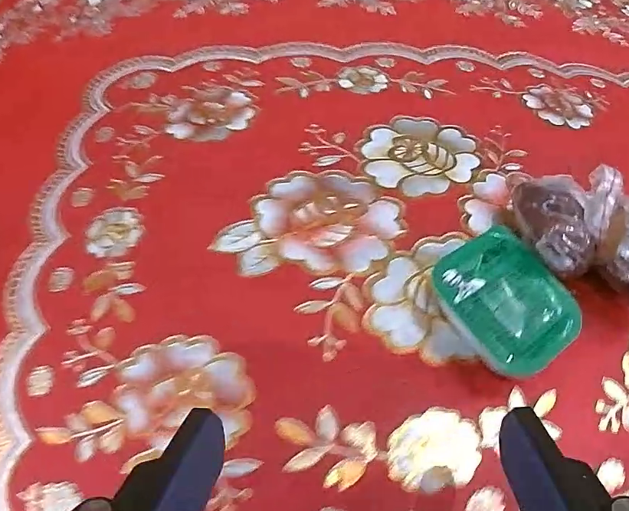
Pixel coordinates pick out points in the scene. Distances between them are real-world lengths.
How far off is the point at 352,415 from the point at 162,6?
12.78 inches

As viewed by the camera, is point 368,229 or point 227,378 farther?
point 368,229

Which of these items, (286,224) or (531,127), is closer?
(286,224)

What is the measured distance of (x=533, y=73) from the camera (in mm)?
266

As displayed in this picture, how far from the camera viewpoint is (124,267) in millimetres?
183

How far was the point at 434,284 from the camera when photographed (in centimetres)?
16.0

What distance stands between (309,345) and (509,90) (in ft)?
0.647

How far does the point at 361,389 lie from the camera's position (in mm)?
156

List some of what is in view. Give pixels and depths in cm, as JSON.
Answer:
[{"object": "table", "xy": [1, 155], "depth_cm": 22.9}, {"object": "green-lidded tub", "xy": [506, 309], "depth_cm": 15.2}]

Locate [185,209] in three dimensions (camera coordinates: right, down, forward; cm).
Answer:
(-5.6, -2.0, 19.9)

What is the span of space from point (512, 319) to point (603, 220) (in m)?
0.055

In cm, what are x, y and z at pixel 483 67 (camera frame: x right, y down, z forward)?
(10.3, -11.9, 26.6)

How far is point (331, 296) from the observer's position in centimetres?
17.6

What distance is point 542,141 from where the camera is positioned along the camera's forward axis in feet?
0.751

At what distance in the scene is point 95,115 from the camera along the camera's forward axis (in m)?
0.242

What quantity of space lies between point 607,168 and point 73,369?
0.216 metres

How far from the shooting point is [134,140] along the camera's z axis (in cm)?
22.7

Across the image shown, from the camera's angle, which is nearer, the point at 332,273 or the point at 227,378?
the point at 227,378
